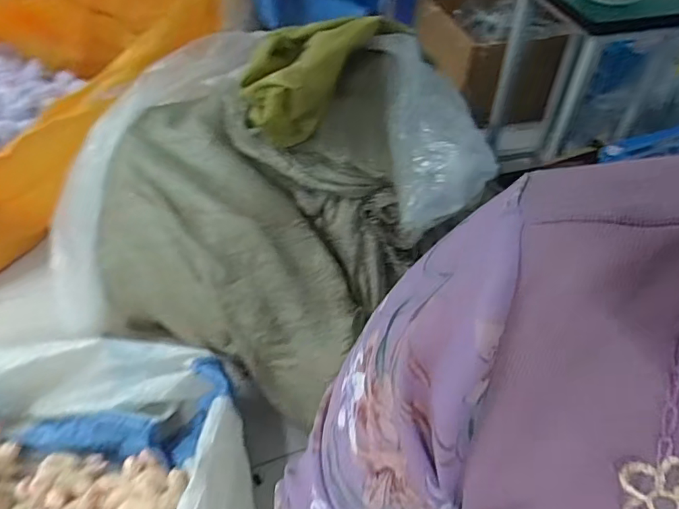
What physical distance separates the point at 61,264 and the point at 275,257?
0.487m

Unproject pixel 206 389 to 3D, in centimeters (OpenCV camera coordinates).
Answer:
(-24.5, 25.0, 92.7)

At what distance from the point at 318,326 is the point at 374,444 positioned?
1.965 feet

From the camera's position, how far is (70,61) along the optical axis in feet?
5.360

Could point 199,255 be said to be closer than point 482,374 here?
No

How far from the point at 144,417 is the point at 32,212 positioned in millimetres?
660

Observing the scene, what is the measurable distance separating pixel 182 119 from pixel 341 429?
0.858 meters

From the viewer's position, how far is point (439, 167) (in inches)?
32.39

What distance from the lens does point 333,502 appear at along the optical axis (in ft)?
0.989

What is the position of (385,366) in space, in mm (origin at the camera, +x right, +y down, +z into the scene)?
(23, 55, 246)

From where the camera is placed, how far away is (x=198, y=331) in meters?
0.894

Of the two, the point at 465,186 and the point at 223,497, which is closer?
the point at 223,497

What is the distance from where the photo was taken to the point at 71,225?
1.008 m

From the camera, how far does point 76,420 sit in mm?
882

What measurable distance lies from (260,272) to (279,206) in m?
0.137

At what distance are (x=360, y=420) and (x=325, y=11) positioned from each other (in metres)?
2.224

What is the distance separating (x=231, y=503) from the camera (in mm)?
728

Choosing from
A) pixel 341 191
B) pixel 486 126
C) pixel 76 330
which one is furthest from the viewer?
pixel 486 126

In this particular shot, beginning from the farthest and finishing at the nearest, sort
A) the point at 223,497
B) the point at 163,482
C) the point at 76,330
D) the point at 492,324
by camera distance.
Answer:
the point at 76,330, the point at 163,482, the point at 223,497, the point at 492,324

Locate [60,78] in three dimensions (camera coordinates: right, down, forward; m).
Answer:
(-0.821, -0.518, 1.481)

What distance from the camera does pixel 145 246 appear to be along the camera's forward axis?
88.2 cm

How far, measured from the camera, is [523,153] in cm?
145.9

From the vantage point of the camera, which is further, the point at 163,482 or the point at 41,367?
the point at 41,367
